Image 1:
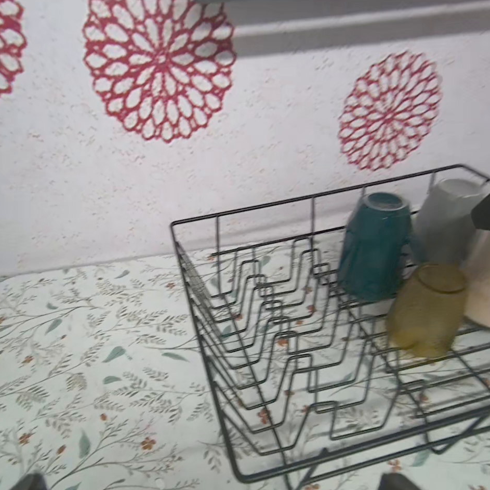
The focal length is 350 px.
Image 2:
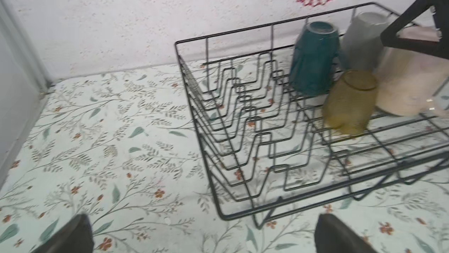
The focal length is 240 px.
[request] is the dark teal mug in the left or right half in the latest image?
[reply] right
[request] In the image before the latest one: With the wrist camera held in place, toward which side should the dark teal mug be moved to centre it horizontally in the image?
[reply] left
